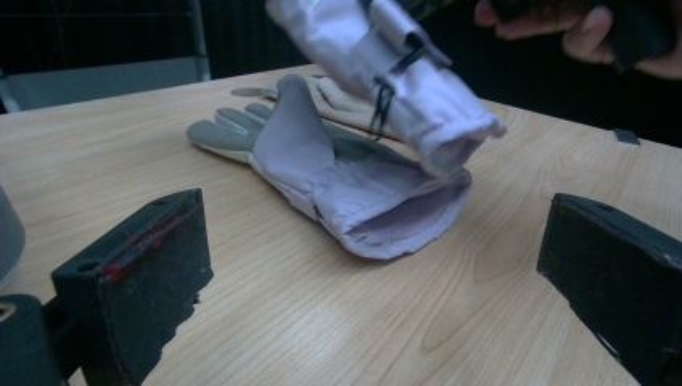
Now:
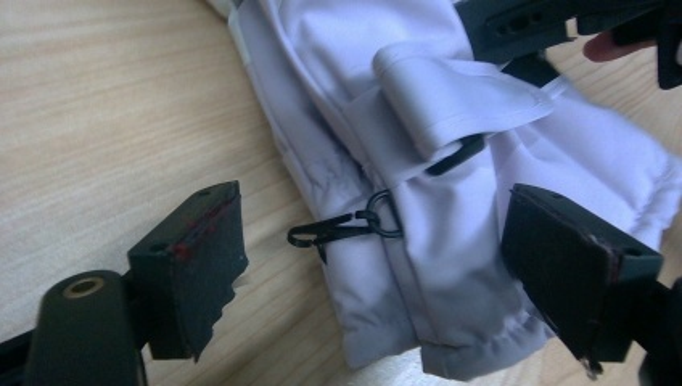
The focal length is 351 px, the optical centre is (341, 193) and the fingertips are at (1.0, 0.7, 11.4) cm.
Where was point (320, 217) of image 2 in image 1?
[319, 202]
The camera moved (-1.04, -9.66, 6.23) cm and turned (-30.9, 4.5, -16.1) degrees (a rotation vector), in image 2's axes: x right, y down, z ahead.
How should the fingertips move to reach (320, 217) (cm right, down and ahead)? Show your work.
Match in image 1: (319, 202)
Lens distortion: small
Without the rotation = (319, 202) rotated by (30.9, -4.5, 16.1) degrees = (313, -16)
Shift in y = -16 - 217 = -233 px
Pixels from centre = -16 - 193 = -209 px
Depth = (focal length · move down - pixels from centre · move ahead) / shift = (351 · (-9.66) - (-209) · 6.23) / (-233) = (-3390.66 - (-1302.07)) / (-233) = -2088.59 / (-233) = 9.0 cm
Right of the camera = (x - centre x) · depth / focal length = (320 - 341) · 9.0 / 351 = -0.5 cm
Down from the camera = (y - centre y) · depth / focal length = (217 - 193) · 9.0 / 351 = 0.6 cm
From the fingertips = (right, down, depth) - fingertips = (-0.5, 0.6, 9.0) - (1.0, 0.7, 11.4) = (-1.5, -0.1, -2.4) cm
Would closing now pinch that exact spot? yes
